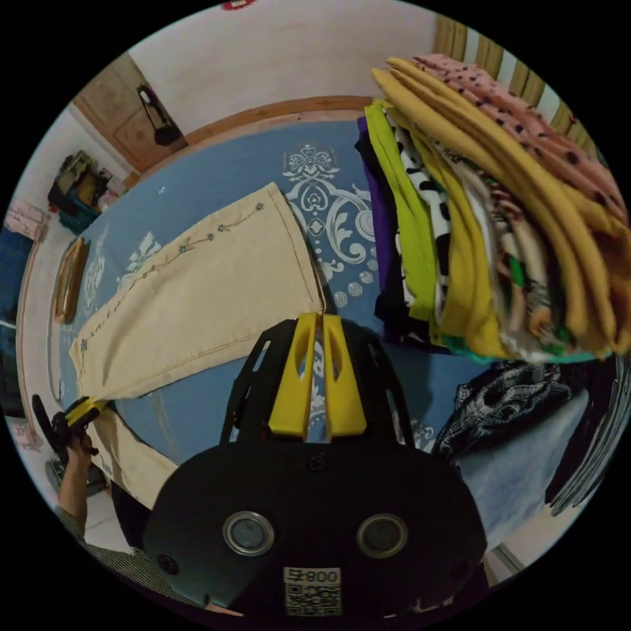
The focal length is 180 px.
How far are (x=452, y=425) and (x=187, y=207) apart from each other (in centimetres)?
61.9

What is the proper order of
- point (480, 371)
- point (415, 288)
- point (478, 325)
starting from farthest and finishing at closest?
1. point (480, 371)
2. point (415, 288)
3. point (478, 325)

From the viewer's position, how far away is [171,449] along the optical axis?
23.8 cm

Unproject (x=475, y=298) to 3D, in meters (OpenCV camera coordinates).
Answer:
(0.083, -0.013, 0.075)

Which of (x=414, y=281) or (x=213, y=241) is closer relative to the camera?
(x=414, y=281)

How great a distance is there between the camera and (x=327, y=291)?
0.249m

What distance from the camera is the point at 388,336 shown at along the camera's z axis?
0.229 meters

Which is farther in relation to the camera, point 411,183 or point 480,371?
point 480,371

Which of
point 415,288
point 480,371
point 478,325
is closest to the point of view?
point 478,325

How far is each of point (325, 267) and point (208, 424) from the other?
303 millimetres

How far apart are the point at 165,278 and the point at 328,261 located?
0.312 meters

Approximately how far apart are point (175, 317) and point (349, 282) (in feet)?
0.980

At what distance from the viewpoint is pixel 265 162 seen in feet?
0.967

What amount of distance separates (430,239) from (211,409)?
0.351 m

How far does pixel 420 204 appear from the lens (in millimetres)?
139

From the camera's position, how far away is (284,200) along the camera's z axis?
0.269 metres

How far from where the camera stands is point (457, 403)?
0.202m

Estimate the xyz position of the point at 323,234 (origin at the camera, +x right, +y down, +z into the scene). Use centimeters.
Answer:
(0.9, -13.2, 26.0)

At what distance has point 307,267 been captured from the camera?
0.833 ft

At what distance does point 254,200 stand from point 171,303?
0.240 metres

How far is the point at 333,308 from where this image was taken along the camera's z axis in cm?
24.5

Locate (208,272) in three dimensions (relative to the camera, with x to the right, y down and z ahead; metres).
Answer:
(-0.179, -0.083, 0.268)

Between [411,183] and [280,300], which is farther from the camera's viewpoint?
[280,300]
